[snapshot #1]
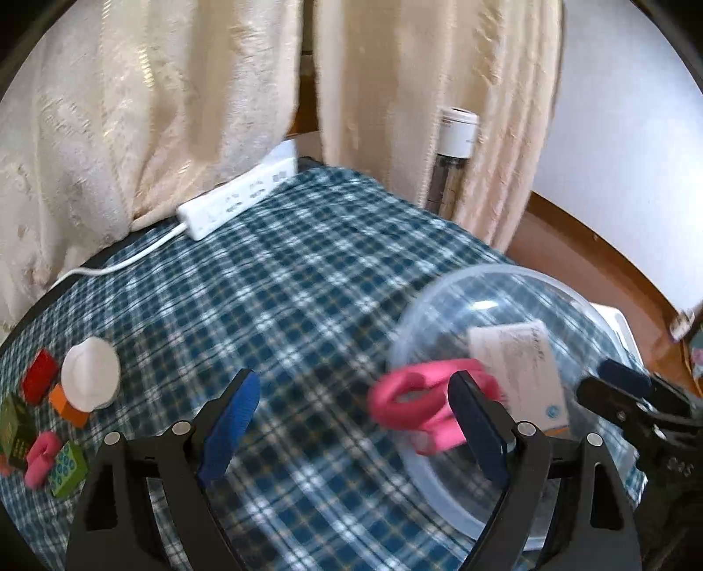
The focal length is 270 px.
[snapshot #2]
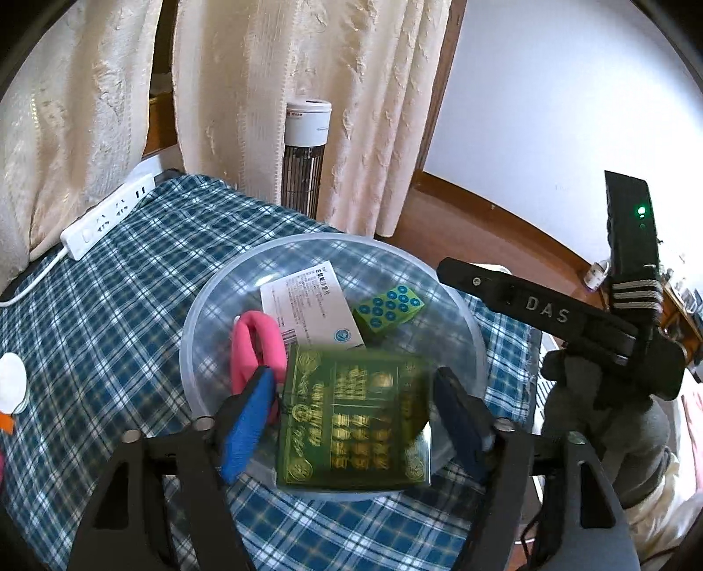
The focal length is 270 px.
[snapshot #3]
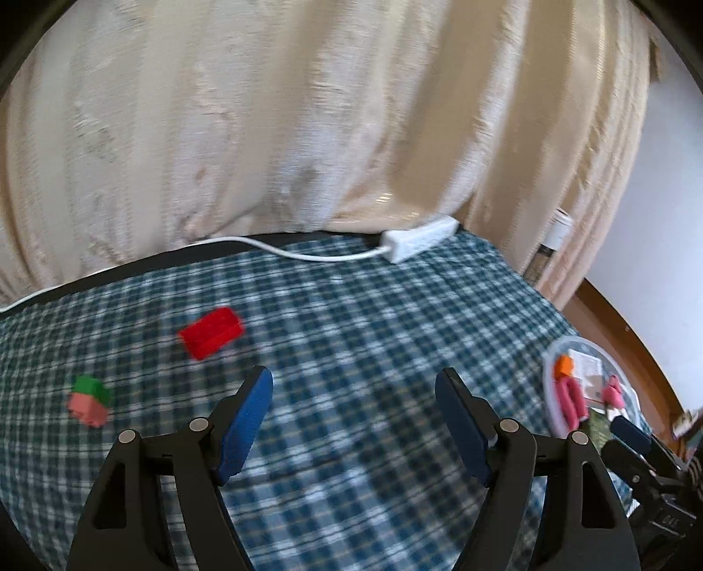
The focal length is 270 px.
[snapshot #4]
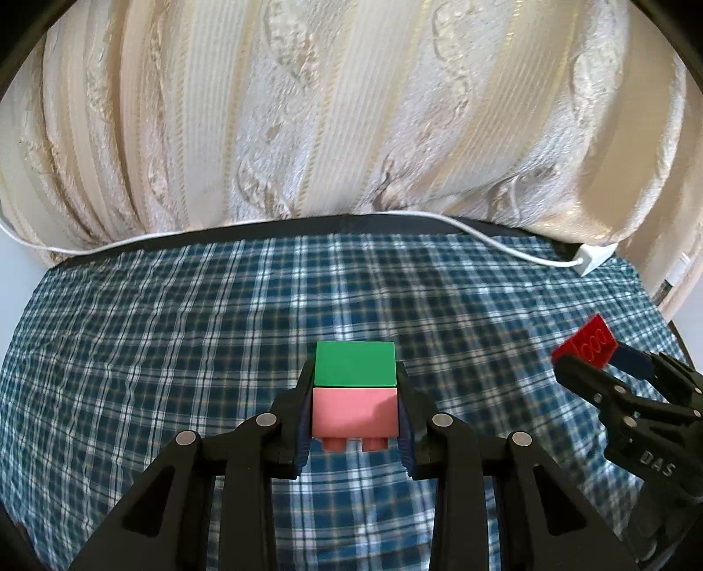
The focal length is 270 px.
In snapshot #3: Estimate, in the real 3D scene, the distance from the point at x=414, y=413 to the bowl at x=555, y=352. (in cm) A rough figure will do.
21 centimeters
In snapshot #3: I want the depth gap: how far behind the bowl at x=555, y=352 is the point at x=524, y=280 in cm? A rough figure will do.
17 centimeters
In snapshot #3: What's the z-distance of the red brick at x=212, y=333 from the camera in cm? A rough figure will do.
24 centimeters
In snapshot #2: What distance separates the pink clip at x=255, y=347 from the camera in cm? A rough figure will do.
17 centimeters
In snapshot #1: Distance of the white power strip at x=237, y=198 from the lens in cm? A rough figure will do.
31 centimeters
